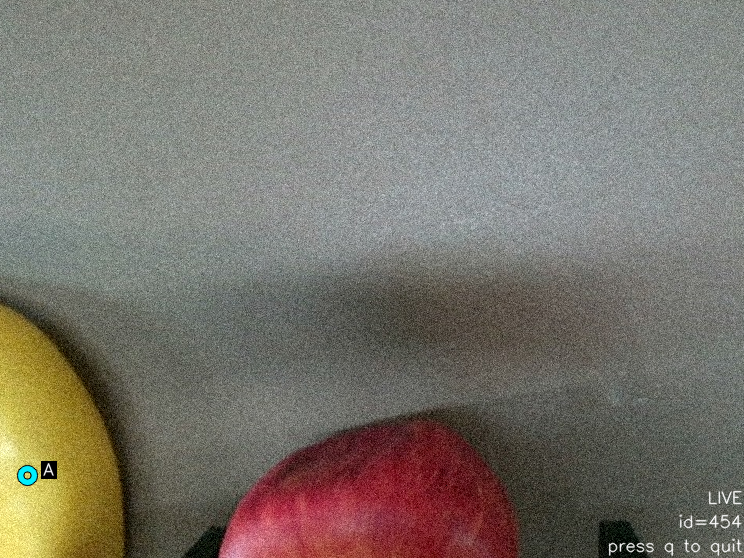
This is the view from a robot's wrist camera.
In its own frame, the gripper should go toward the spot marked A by 0.099 meters to the left and 0.021 meters up.
